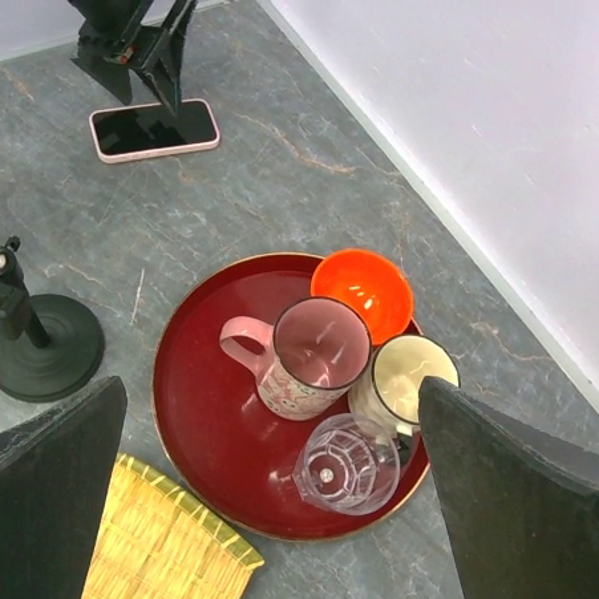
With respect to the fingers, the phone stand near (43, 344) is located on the left.
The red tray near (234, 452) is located 37.9 centimetres from the end effector's fingertips.
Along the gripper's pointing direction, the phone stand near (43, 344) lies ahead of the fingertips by 22.6 centimetres.
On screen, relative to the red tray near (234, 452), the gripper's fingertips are higher.
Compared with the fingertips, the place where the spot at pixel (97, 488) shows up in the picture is lower.
